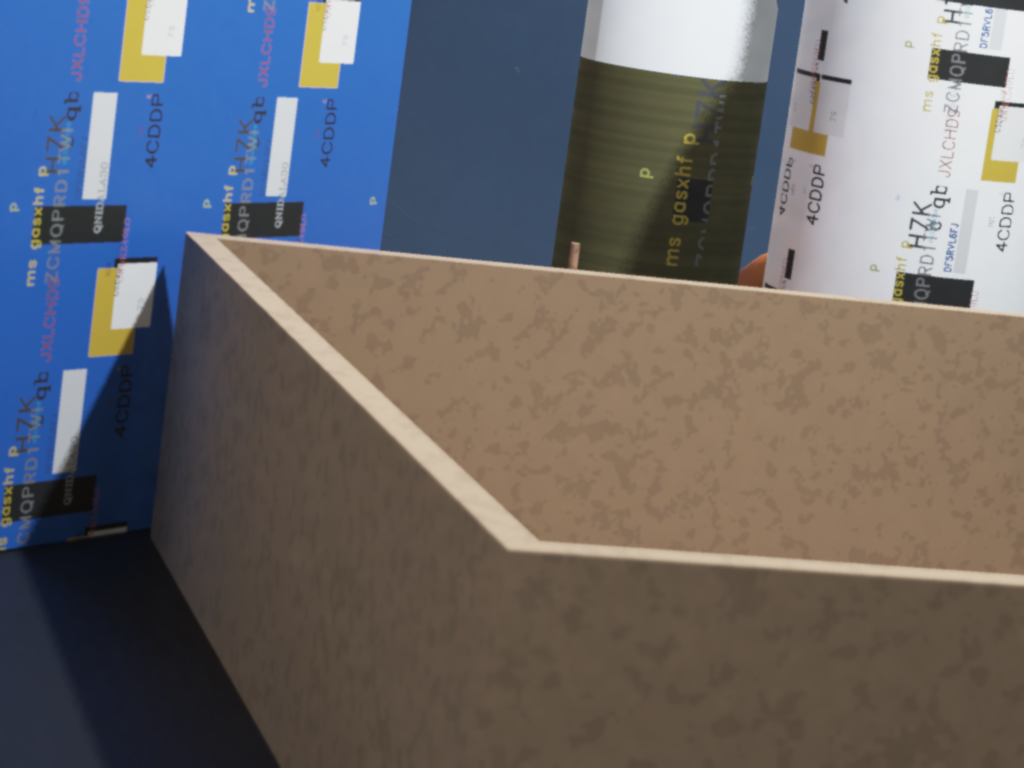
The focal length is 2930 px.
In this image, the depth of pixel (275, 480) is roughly 57.3 cm.
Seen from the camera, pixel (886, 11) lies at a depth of 81.1 cm.
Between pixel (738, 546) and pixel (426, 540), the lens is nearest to pixel (426, 540).
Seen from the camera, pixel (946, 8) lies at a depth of 80.6 cm.
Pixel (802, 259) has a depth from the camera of 83.3 cm.
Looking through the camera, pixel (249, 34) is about 70.8 cm away.
